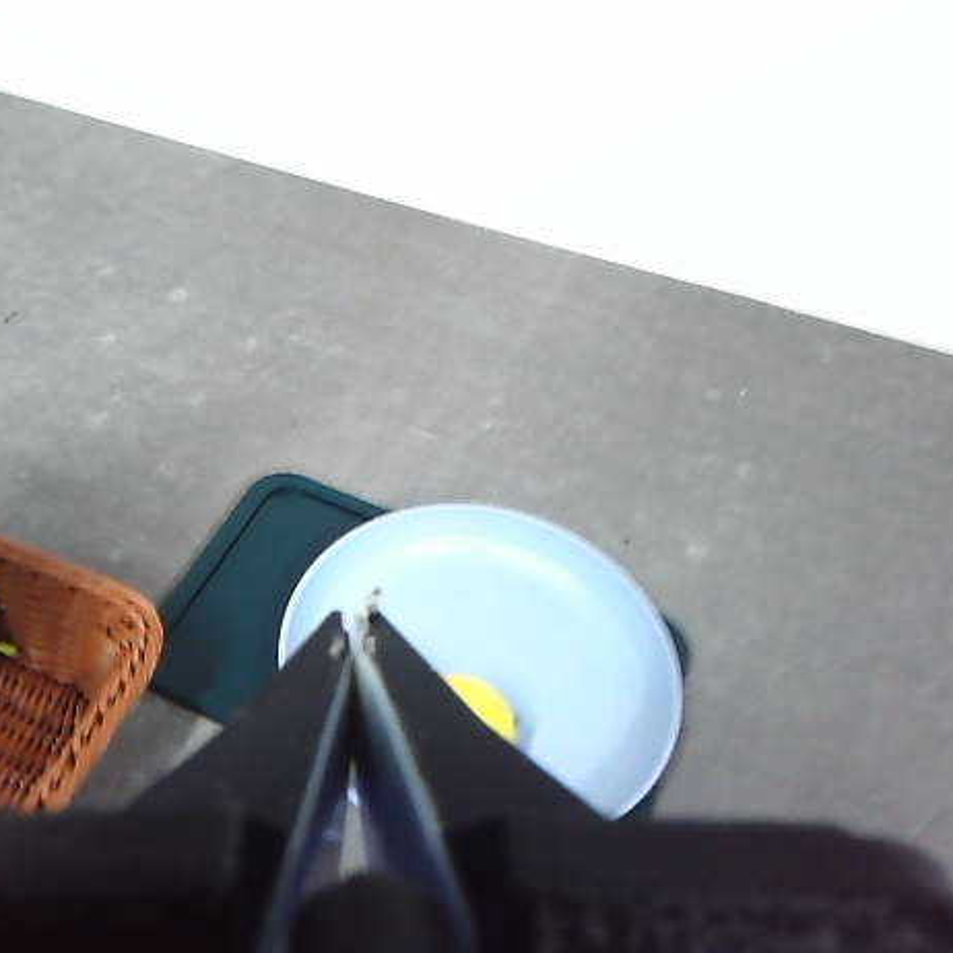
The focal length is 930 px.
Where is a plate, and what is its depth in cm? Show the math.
Pixel: (500, 597)
Edge pixels: (326, 550), (679, 716)
Size in pixels = sqrt((679 - 326)**2 + (716 - 550)**2) = 390 px
True size ~ 19.3 cm
Depth = focal length * true size / size in pixels = 930 * 19.3 / 390 = 46.0 cm
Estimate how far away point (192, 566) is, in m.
0.517
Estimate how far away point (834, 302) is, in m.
0.703
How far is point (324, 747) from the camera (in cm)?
9.3
